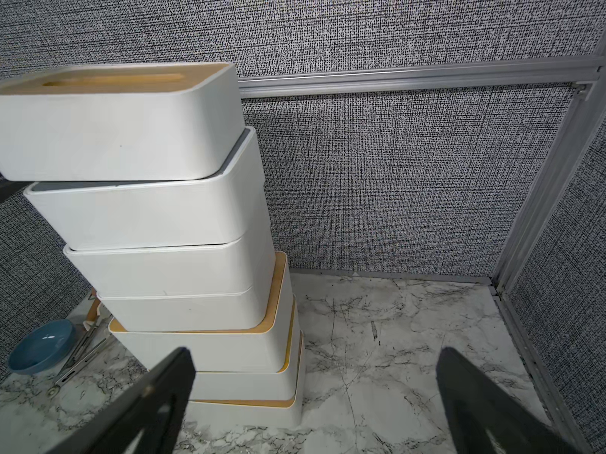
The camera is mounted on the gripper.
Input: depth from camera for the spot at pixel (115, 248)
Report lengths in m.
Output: About 0.248 m.
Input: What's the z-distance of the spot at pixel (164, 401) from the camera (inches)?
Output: Approximately 3.3 in.
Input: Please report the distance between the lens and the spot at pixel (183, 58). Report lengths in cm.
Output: About 50.7 cm.
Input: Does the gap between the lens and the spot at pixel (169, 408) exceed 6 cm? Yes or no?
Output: yes
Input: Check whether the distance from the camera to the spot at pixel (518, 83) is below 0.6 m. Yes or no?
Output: yes
